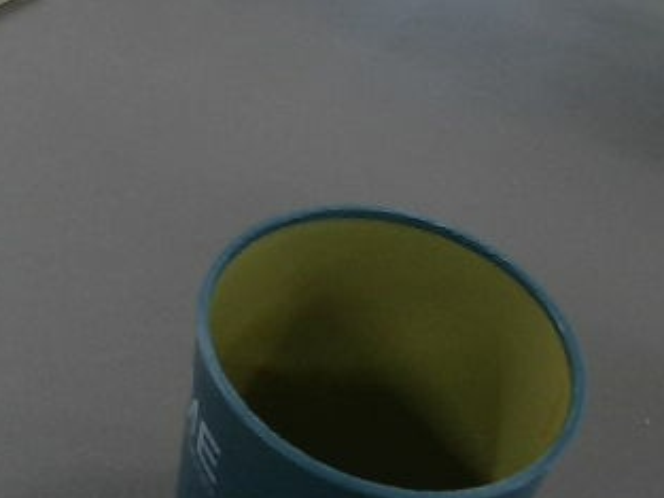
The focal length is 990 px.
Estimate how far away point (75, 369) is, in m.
0.314
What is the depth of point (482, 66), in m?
0.502
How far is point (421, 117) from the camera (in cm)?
45.7
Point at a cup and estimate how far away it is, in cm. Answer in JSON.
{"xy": [387, 376], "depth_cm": 25.9}
